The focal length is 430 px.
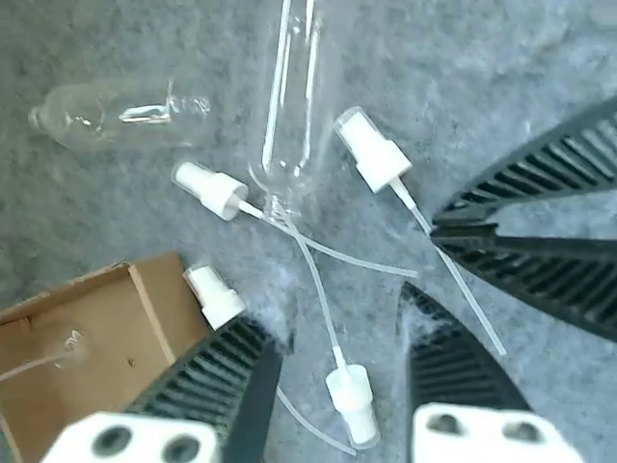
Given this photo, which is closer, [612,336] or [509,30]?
[612,336]

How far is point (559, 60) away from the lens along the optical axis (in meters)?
0.193

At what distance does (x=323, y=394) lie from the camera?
0.838 feet

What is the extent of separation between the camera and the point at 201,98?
25.1cm

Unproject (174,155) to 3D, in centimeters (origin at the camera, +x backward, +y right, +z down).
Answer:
(-26.2, -8.0, -4.5)

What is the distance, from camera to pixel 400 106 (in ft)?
0.713

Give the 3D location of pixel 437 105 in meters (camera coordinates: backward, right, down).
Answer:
(-0.212, 0.063, -0.060)

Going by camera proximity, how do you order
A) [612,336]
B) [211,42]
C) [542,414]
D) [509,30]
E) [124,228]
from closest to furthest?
[612,336], [509,30], [542,414], [211,42], [124,228]

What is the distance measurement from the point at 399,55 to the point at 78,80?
200 millimetres

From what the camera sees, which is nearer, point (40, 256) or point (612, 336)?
point (612, 336)

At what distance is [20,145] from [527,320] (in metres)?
0.331

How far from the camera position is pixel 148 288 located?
9.25 inches

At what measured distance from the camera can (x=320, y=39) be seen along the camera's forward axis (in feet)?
0.738

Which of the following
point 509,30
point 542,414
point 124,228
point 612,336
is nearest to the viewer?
point 612,336

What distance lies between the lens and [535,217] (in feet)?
0.675

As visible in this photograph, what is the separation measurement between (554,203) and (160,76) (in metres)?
0.223

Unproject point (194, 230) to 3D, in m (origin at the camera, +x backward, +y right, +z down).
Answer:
(-0.265, -0.069, 0.000)

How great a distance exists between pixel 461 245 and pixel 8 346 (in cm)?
31.4

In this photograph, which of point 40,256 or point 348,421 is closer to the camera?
point 348,421

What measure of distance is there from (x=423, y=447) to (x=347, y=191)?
174mm

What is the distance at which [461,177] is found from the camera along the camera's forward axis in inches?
8.41

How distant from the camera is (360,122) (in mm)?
212

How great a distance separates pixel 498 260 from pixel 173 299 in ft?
0.617
